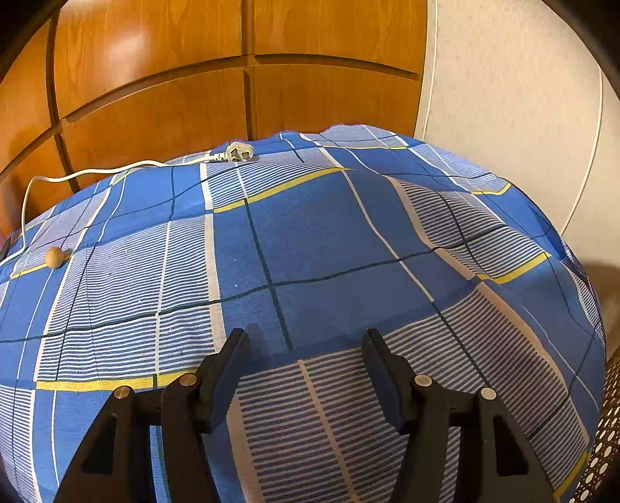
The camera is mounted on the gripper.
From the camera, how far is pixel (441, 112)?
15.1 inches
Give me the depth of pixel (435, 329).
4.9 inches
What's the depth of pixel (312, 355) in this frame?
4.6 inches
What is the distance between the camera and pixel (293, 182)?
8.4 inches
Could you figure out which of pixel (485, 362) and pixel (447, 278) is farther away?
pixel (447, 278)
What distance is pixel (145, 136) from the camera at?
11.8 inches
